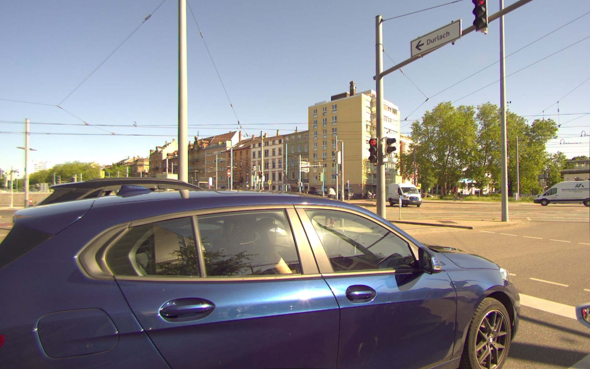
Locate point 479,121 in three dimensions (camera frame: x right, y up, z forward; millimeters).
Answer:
(40778, 14100, 67810)

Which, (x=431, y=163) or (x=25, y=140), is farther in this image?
(x=431, y=163)

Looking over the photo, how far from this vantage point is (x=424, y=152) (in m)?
63.8

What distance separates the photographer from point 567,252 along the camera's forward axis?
7265 mm

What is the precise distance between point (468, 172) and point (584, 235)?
196 feet

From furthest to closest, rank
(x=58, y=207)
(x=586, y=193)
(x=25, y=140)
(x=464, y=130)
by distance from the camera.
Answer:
1. (x=464, y=130)
2. (x=586, y=193)
3. (x=25, y=140)
4. (x=58, y=207)

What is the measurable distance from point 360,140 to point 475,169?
23398 mm

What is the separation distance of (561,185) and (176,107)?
42.2 metres

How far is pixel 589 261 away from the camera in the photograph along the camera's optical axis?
643 centimetres

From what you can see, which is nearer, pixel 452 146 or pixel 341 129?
pixel 452 146

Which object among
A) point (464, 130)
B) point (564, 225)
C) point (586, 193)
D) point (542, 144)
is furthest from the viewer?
point (542, 144)

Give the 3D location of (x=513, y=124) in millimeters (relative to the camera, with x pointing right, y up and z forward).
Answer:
(49300, 13634, 68939)

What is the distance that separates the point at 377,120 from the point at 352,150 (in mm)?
59722

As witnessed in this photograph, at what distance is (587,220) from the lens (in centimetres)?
1465

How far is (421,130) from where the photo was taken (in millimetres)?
72558

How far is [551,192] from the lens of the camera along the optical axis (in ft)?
114

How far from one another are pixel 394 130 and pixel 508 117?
2414 cm

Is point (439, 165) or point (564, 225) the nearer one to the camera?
point (564, 225)

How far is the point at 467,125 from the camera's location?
57239 millimetres

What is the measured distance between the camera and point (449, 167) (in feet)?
205

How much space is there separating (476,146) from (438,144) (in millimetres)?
12541

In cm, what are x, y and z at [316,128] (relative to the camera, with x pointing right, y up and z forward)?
(491, 1395, 7609)

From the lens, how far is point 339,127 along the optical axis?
71549 millimetres
